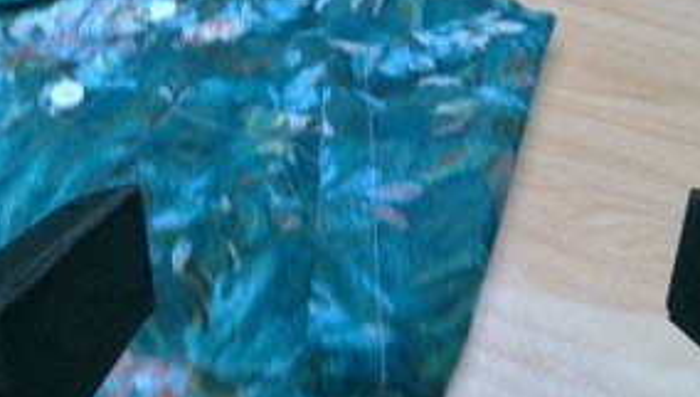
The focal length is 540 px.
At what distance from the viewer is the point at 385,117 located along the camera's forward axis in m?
0.209

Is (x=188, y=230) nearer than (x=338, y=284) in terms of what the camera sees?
No

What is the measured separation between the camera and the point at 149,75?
23.0cm

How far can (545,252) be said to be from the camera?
17.7cm

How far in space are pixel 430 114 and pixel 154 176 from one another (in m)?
0.105

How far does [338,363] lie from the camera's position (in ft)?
0.447

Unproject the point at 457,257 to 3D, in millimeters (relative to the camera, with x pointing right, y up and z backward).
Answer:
(32, -17, -161)

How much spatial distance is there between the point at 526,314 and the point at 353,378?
5.9 cm

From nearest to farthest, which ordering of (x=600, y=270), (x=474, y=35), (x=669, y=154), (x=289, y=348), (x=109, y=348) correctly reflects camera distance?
(x=109, y=348), (x=289, y=348), (x=600, y=270), (x=669, y=154), (x=474, y=35)

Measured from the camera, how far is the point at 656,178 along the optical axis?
19.5cm

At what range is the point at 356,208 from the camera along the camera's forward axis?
18.0 cm

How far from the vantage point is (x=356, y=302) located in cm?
15.2

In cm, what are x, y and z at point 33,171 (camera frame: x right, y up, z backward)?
(-11.6, 1.0, -19.7)

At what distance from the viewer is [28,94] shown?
22.2 centimetres

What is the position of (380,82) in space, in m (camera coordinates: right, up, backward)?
(0.013, 0.049, -0.222)

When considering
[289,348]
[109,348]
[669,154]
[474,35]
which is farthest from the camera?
[474,35]

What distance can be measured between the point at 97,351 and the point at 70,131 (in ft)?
0.531

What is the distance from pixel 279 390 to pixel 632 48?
21.7cm

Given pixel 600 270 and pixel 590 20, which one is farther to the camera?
pixel 590 20

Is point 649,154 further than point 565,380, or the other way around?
point 649,154

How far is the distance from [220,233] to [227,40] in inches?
4.38

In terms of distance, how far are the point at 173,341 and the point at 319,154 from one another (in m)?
0.081

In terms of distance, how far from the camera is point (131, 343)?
15.2 cm
